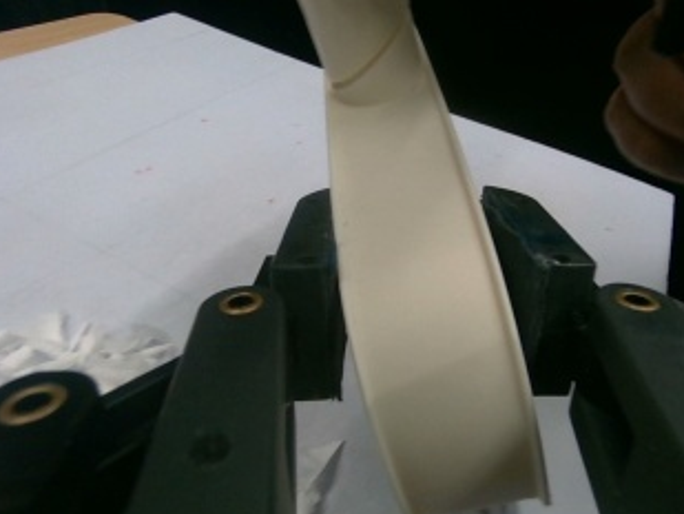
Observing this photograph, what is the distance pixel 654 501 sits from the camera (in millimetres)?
55

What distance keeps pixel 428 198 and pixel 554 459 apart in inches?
6.19

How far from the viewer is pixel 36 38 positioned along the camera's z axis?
476 mm

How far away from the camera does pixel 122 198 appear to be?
0.29m

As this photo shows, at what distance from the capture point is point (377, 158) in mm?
94

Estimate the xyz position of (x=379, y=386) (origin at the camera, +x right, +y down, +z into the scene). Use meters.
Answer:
(0.006, 0.021, 0.076)

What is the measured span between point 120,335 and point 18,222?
0.327 ft

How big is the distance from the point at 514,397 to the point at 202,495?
0.05 metres

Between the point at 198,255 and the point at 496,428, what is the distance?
0.698 ft

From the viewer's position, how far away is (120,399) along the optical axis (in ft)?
0.23

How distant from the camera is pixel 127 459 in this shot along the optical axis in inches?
2.67

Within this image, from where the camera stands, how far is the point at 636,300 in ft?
0.25

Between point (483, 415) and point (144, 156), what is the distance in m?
0.30

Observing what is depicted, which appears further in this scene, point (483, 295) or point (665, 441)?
point (483, 295)

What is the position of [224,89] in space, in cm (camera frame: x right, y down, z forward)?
(-9.4, -13.6, 40.2)

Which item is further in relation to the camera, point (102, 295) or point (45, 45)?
point (45, 45)

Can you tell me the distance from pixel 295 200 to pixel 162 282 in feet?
0.31

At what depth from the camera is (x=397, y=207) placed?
8.7 cm

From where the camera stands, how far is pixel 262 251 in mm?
265

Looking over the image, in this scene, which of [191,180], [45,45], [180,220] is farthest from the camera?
[45,45]

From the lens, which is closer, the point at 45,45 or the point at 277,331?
the point at 277,331

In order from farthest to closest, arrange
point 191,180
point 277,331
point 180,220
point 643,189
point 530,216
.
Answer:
point 643,189
point 191,180
point 180,220
point 530,216
point 277,331

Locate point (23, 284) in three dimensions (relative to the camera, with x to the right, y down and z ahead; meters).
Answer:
(-0.146, 0.013, 0.235)
